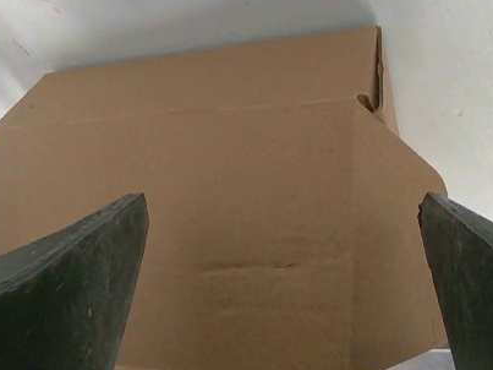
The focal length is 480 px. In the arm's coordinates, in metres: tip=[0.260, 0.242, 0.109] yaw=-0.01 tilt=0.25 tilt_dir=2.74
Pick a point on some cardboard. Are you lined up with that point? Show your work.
Cardboard: at (285, 287)
Spot straight below the gripper: (286, 173)
Error right in the image ≈ 0.008 m
Error up in the image ≈ -0.009 m
Image right, in the arm's axes = (cos(yaw), sin(yaw)) = (cos(-0.01), sin(-0.01)) = (1.000, -0.010)
Image up, in the arm's axes = (-sin(yaw), cos(yaw)) = (0.010, 1.000)
Move = error right × image right + error up × image up = 0.008 × (1.000, -0.010) + (-0.009) × (0.010, 1.000) = (0.008, -0.009) m
Target = tip + move = (0.260, 0.242) + (0.008, -0.009) = (0.268, 0.233) m
Distance to move = √(0.008² + (-0.009)²) = 0.012 m
Lined up (within 0.02 m)? 0.012 < 0.02, so yes
